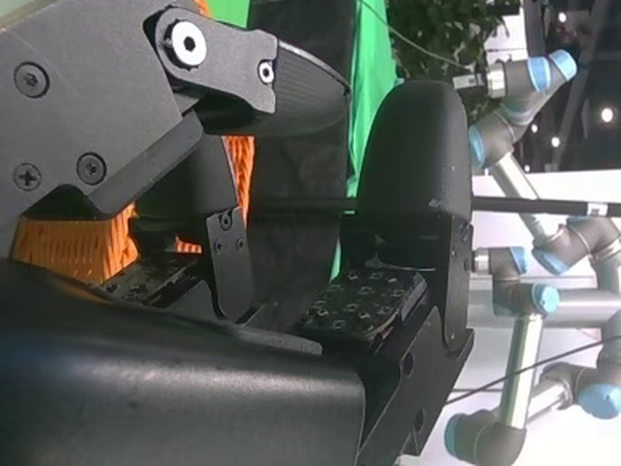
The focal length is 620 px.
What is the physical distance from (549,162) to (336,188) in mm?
5124

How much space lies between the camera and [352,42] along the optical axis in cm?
118.4

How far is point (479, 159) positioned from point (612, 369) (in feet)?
2.244

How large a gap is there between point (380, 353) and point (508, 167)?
172.8 centimetres

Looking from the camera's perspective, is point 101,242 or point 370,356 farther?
point 101,242

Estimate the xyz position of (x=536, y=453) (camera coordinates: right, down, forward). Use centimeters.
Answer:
(73.1, 71.5, 194.5)

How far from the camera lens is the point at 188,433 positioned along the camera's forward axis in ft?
0.213

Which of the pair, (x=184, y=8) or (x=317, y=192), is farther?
(x=317, y=192)

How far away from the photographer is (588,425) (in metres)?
1.926

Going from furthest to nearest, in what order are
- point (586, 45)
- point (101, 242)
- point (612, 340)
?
point (586, 45) → point (612, 340) → point (101, 242)

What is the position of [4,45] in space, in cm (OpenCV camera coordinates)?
(-3.5, -2.2, 7.5)

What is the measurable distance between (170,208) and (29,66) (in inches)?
2.69

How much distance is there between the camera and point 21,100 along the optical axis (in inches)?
3.03

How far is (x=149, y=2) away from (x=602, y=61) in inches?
240.46

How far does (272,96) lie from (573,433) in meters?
2.117

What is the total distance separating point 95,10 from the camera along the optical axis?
0.277 feet

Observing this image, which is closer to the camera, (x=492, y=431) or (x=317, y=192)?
(x=317, y=192)

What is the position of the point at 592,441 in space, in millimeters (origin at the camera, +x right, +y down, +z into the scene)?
(906, 670, 1913)

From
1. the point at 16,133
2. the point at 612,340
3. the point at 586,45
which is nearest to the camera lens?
the point at 16,133

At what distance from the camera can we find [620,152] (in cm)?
543.1

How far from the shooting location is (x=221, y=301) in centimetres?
14.5

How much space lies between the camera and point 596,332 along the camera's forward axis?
1768mm

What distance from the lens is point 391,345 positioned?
0.109 m
